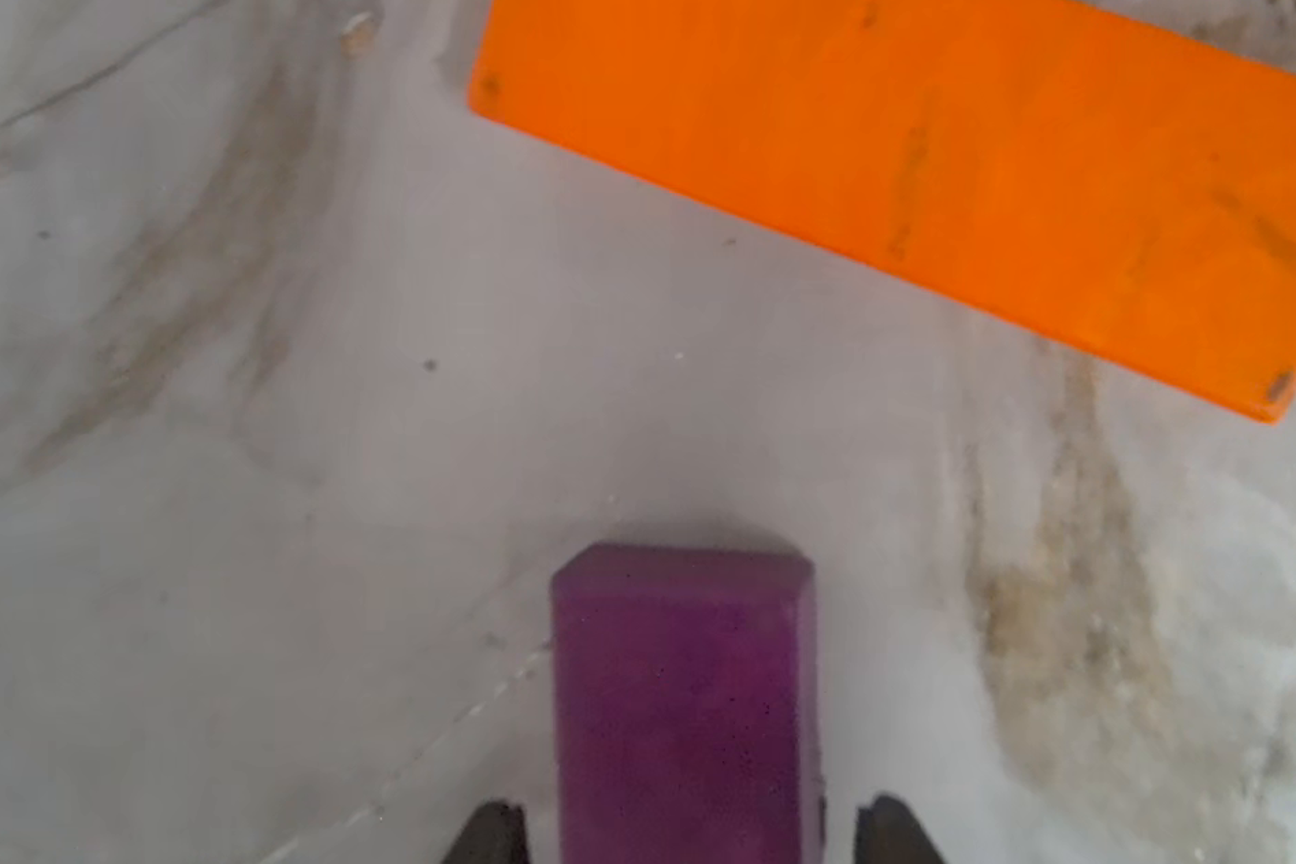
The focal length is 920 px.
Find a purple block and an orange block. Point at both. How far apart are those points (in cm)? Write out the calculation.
Purple block: pixel (690, 751), depth: about 8.7 cm
Orange block: pixel (1091, 174), depth: about 8.3 cm
Gap in the image plane: about 6.2 cm
Depth gap = 8.7 - 8.3 = 0.4 cm
Total distance = sqrt(gap in the image plane^2 + depth gap^2) = sqrt(6.2^2 + 0.4^2) = 6.2 cm
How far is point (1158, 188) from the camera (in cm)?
8.2
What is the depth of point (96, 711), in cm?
13.1
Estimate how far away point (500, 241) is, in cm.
11.1
